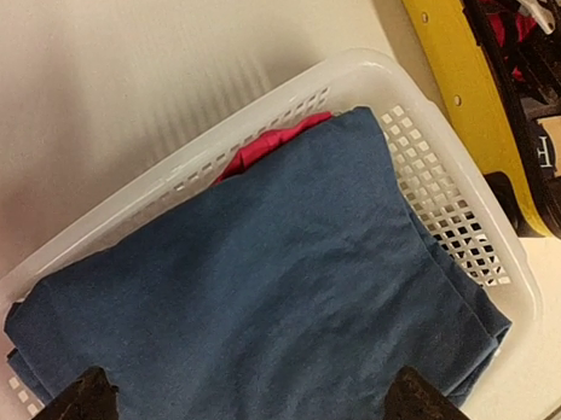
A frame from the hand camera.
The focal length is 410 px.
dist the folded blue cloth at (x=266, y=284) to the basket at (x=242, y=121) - 0.103 metres
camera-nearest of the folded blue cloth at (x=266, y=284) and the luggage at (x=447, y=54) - The folded blue cloth
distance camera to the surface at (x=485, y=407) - 0.373 metres
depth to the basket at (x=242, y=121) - 0.239 metres
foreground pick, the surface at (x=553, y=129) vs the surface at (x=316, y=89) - The surface at (x=316, y=89)
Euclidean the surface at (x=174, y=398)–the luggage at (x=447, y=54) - 0.354 metres
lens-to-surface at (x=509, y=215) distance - 0.335 metres
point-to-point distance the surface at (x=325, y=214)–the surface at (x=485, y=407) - 0.301 metres
